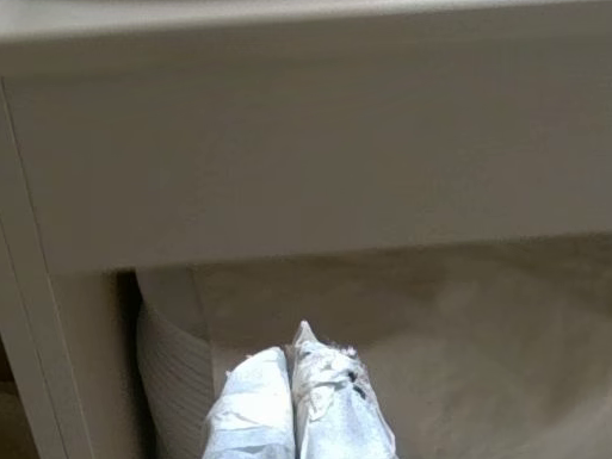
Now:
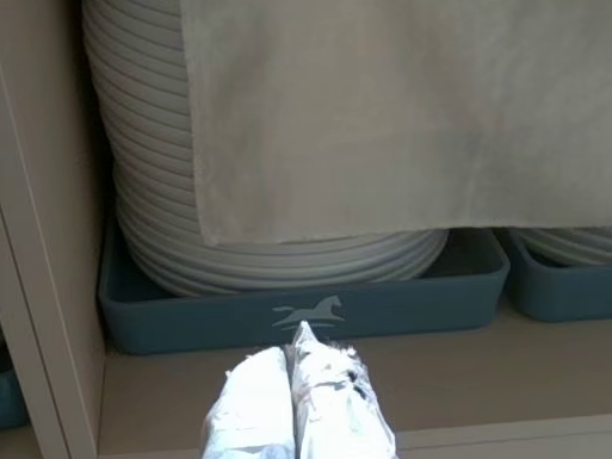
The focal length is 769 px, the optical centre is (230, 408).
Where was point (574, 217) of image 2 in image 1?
out of view
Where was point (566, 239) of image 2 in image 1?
out of view
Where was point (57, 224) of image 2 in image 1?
out of view
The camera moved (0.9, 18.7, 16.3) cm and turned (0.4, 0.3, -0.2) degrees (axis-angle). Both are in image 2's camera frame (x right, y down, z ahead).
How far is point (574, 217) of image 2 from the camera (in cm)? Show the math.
Same point in image 1: out of view, so can't triangulate
Depth ≈ 43.9 cm
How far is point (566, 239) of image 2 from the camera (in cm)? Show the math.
Same point in image 1: out of view, so can't triangulate
Depth ≈ 46.0 cm
